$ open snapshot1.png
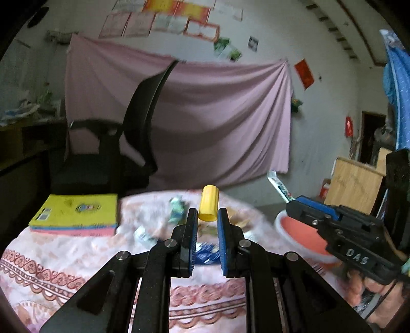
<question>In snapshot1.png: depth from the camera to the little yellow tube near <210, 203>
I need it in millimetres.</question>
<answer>122mm</answer>
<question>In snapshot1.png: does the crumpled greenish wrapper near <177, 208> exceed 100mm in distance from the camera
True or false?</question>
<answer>True</answer>
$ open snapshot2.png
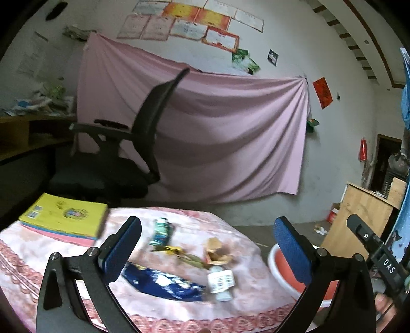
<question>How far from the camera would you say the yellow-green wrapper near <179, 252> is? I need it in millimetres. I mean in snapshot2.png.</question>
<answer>252mm</answer>
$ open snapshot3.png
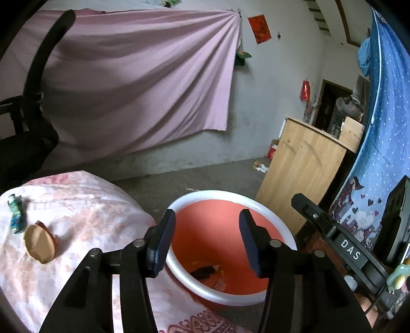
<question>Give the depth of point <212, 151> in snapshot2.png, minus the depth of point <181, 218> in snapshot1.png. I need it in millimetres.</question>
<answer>773mm</answer>
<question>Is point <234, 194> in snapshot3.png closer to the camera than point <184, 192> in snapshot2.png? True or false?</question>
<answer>True</answer>
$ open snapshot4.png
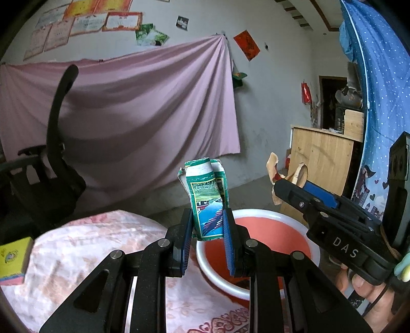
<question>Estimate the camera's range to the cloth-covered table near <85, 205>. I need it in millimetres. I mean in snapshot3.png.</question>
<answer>190mm</answer>
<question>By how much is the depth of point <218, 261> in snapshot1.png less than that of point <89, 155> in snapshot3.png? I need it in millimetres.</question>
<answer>569mm</answer>
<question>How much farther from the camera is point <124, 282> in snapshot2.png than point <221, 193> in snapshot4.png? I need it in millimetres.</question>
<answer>37mm</answer>
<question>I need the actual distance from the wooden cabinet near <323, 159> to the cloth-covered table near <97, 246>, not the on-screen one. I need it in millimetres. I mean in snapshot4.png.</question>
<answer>1004mm</answer>
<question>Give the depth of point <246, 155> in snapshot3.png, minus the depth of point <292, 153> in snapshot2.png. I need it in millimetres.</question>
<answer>724mm</answer>
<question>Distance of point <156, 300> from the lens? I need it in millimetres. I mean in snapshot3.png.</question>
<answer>118mm</answer>
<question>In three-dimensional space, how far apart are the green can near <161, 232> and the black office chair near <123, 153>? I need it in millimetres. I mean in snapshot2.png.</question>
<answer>768mm</answer>
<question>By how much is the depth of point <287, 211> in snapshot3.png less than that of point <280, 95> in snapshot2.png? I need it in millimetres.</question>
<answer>229mm</answer>
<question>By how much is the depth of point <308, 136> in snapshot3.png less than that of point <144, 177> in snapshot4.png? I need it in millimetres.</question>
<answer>298mm</answer>
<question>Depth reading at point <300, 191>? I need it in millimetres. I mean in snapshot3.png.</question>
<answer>791mm</answer>
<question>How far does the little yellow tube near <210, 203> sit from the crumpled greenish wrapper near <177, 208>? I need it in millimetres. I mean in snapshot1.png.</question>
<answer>206mm</answer>
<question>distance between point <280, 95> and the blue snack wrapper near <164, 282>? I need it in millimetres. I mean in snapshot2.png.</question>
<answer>1401mm</answer>
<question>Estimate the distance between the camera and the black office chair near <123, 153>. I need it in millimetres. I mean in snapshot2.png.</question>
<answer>877mm</answer>
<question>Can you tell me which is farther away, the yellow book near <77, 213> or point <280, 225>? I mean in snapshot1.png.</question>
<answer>Point <280, 225></answer>
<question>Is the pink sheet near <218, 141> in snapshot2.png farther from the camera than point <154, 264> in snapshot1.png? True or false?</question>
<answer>True</answer>
